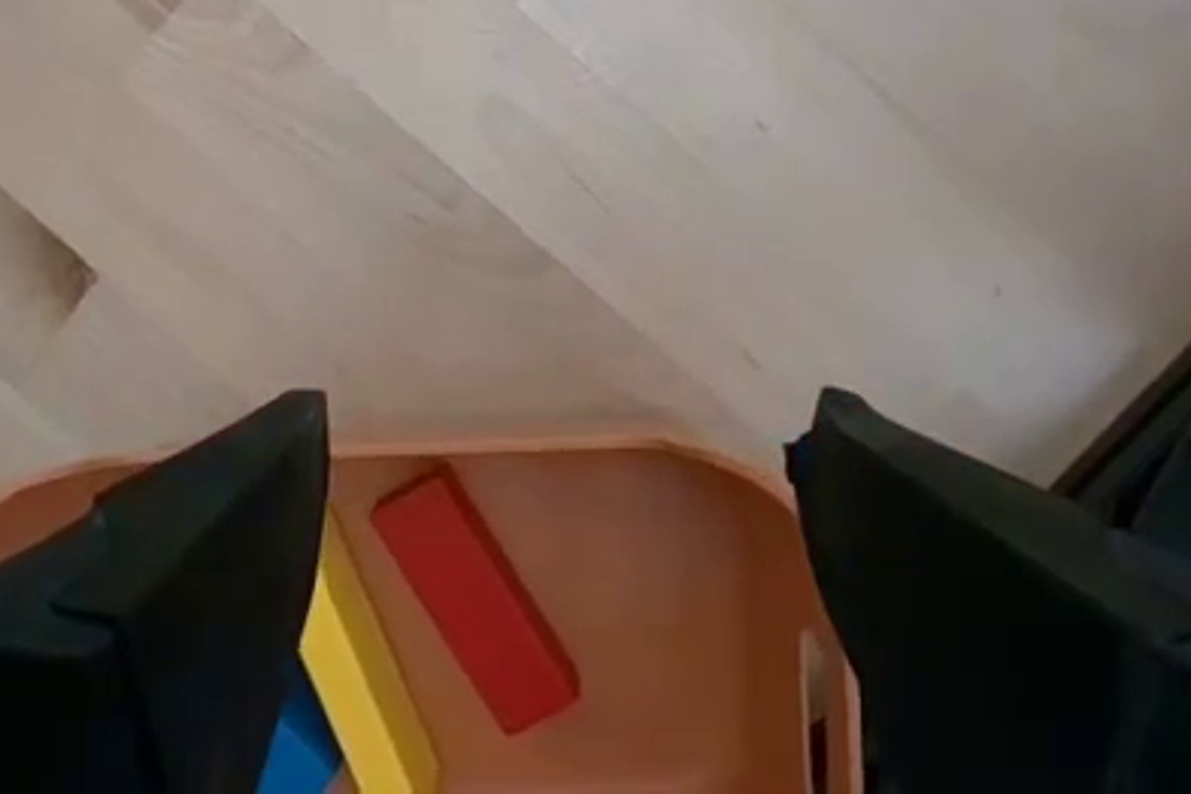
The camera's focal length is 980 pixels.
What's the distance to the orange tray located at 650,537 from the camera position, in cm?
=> 28.6 centimetres, roughly.
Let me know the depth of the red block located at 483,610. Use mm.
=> About 279 millimetres from the camera.
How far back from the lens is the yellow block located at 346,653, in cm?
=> Close to 27.0 centimetres.
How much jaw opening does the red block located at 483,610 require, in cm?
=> My estimate is 2.7 centimetres.
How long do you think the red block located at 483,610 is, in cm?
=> Maybe 7.8 centimetres.
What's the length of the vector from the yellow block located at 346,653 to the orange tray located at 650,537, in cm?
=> Roughly 9.2 centimetres.
